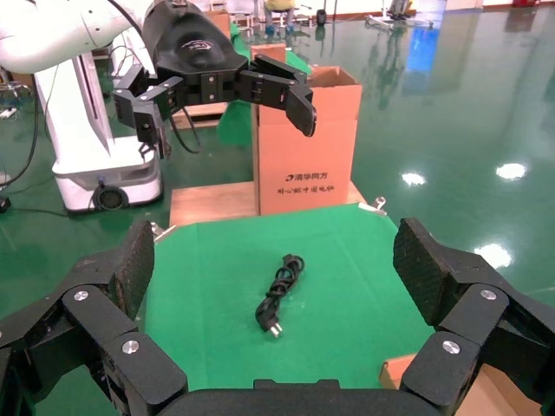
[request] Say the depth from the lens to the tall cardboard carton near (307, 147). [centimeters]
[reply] 151.4
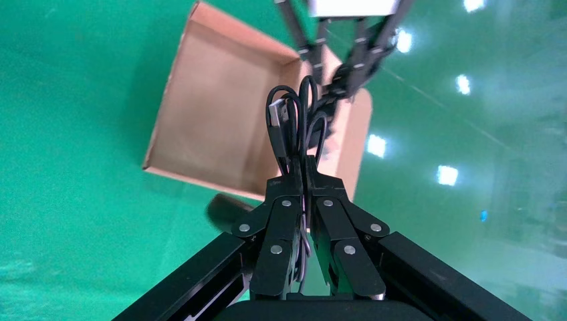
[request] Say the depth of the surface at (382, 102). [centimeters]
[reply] 64.4
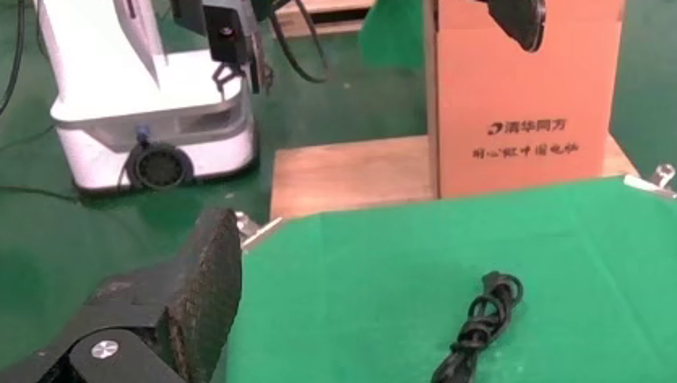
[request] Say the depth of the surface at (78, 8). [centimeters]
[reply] 200.7
